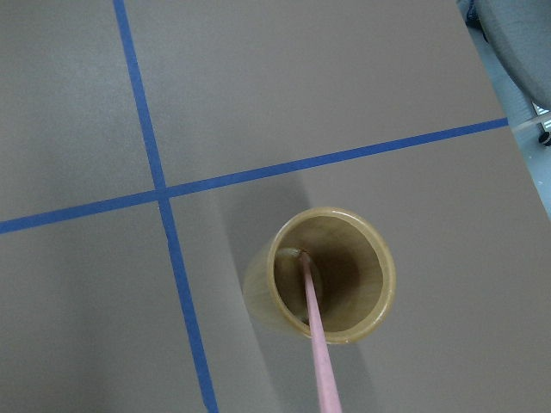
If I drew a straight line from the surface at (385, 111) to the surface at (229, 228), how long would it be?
It's about 21.2 centimeters.

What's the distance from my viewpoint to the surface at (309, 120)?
It's about 40.8 centimeters away.

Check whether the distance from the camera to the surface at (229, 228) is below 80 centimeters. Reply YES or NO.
YES

